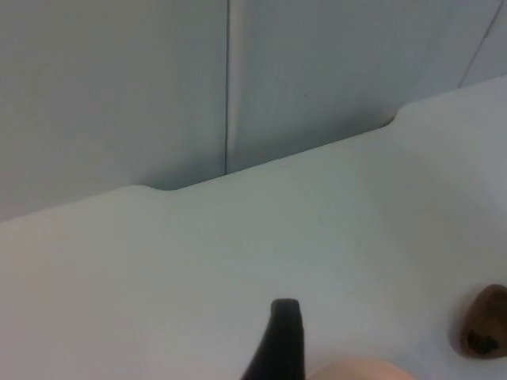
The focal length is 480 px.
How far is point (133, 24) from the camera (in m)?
0.449
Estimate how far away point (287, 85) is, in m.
0.606
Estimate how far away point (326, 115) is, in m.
0.691
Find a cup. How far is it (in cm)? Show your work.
Location: (483, 323)
Opposite edges: (482, 290), (482, 358)
Apparent span = 358 − 290 = 68 px
True span ≈ 7.7 cm
Distance from the camera = focal length × true span ÷ apparent span = 480 × 7.7 ÷ 68 = 54.4 cm
